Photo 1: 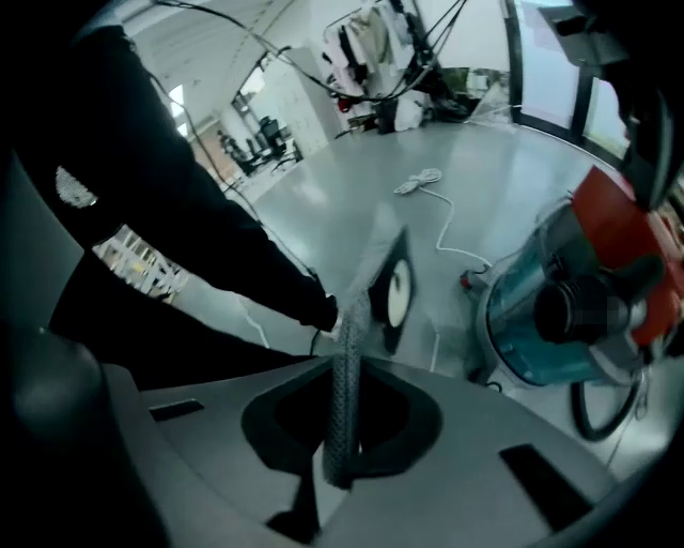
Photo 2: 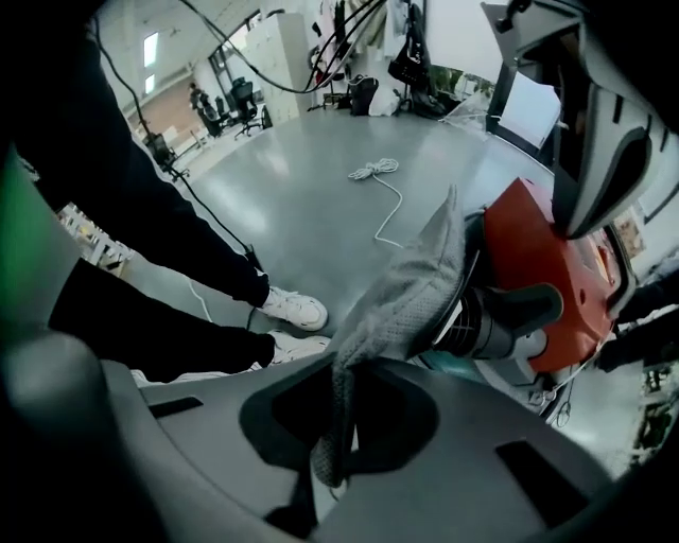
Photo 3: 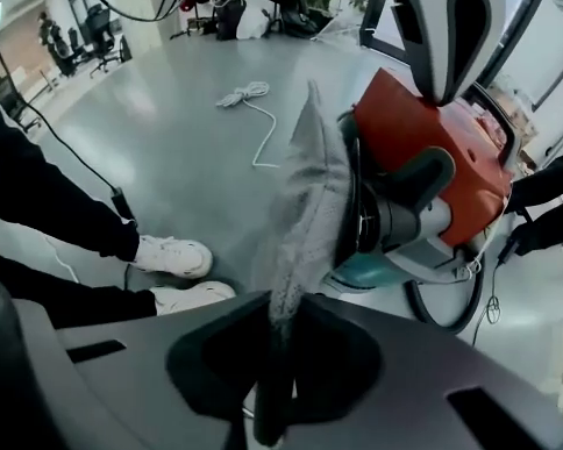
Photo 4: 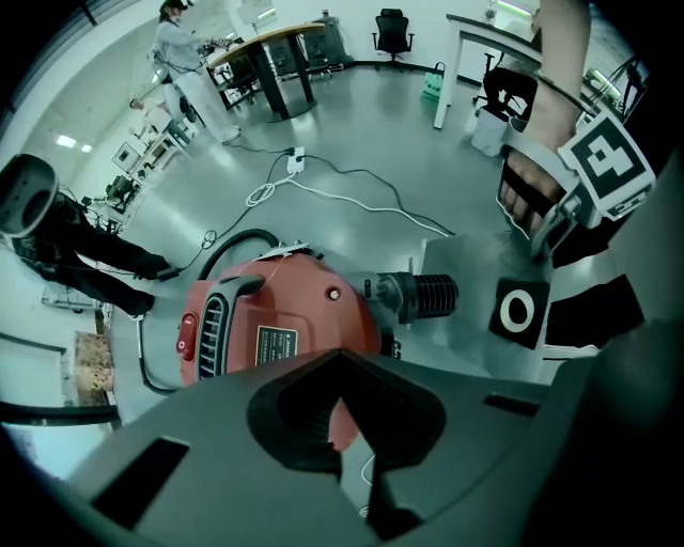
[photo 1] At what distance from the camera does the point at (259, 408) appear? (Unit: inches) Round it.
2 in or so.
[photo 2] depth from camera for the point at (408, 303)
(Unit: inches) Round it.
4 in from the camera.
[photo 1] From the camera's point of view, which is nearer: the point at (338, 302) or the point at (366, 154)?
That would be the point at (338, 302).
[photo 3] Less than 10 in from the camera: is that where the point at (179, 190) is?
No.
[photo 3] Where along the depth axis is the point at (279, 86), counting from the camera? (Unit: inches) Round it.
Its depth is about 29 in.
